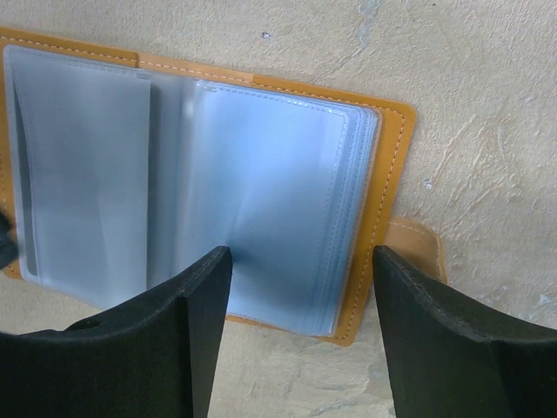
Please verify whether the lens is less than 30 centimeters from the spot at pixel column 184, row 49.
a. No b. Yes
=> b
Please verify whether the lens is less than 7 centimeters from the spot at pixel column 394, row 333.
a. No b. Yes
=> a
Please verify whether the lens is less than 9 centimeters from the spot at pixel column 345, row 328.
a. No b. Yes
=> a
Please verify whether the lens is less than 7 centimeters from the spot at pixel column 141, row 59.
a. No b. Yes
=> a
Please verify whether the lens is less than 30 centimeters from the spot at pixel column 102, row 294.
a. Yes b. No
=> a
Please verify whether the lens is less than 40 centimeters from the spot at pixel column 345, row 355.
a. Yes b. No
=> a
